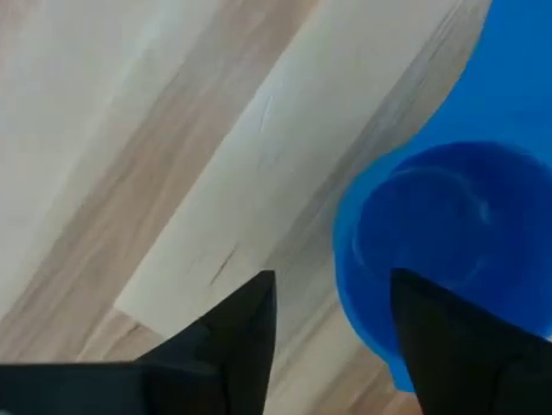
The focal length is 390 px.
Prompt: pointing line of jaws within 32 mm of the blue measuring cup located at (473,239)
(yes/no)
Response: No.

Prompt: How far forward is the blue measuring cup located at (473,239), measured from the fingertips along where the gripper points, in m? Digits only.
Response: 0.049

